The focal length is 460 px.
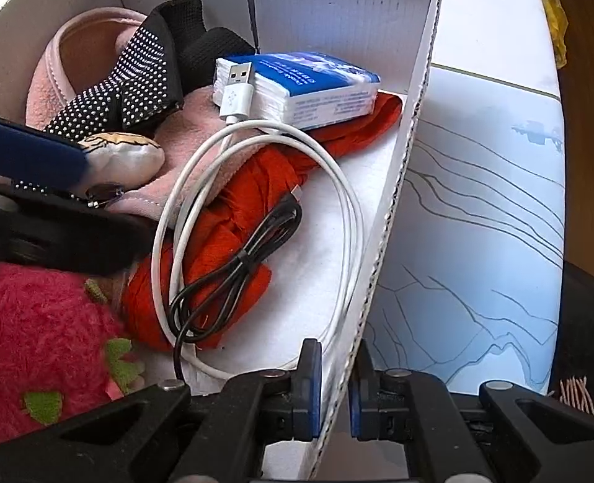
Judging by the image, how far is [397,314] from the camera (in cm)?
22.4

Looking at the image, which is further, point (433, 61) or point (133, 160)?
point (433, 61)

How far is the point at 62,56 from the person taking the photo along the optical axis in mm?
223

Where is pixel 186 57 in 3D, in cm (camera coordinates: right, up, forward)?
(-5.7, 9.3, 21.7)

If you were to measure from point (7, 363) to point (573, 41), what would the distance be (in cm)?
171.0

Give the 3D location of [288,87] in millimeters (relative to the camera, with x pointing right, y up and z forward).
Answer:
(-4, 68, 198)

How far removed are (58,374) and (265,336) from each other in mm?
102

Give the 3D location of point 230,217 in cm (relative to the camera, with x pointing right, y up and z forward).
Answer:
(-2.9, 1.0, 20.3)

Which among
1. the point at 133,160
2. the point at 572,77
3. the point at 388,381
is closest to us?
the point at 388,381

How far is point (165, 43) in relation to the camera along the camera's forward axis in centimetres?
21.0

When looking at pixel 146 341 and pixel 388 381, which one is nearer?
pixel 388 381

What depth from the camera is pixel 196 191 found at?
188 millimetres

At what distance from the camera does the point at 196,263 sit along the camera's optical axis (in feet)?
0.63

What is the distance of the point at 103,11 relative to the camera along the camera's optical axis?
0.790 ft

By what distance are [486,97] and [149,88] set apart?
0.688 ft

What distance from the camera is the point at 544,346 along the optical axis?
0.21 metres

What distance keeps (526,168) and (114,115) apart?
23.3cm

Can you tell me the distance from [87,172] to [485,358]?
0.669 ft

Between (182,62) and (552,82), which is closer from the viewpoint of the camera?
(182,62)

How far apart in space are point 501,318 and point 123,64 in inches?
9.41

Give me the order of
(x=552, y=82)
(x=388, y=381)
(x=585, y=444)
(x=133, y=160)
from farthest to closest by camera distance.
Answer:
(x=552, y=82)
(x=133, y=160)
(x=388, y=381)
(x=585, y=444)

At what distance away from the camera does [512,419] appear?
0.232 feet

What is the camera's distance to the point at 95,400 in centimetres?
15.7
